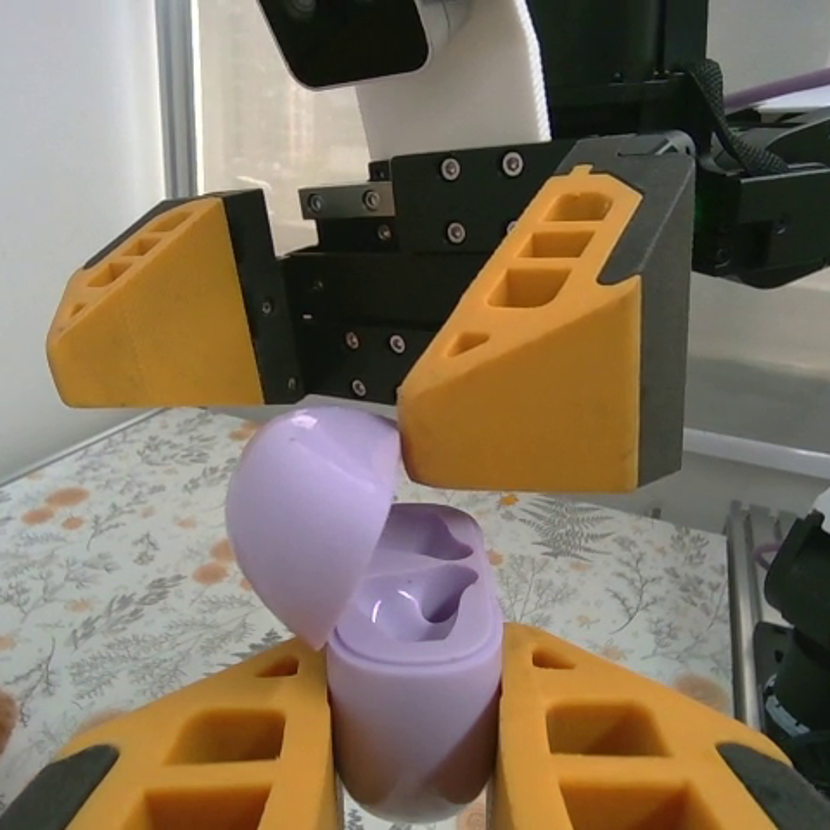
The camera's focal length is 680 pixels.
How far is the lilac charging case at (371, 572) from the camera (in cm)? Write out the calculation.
Real size ≈ 4.8 cm
Edge pixels: (295, 412), (477, 794)
Size in pixels = sqrt((477 - 295)^2 + (794 - 412)^2) = 423 px
Distance from the camera = focal length * real size / size in pixels = 680 * 4.8 / 423 = 7.7 cm
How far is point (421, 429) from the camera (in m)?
0.095
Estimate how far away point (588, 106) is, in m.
0.214
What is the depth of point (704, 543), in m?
0.689
